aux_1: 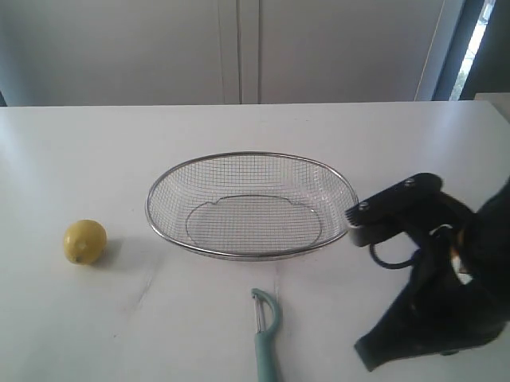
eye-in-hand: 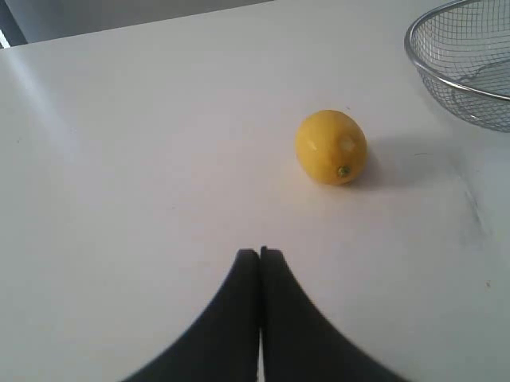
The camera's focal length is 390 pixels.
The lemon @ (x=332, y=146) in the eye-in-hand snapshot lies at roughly 282 millimeters from the camera.
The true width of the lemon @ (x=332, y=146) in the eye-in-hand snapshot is 54 millimeters.
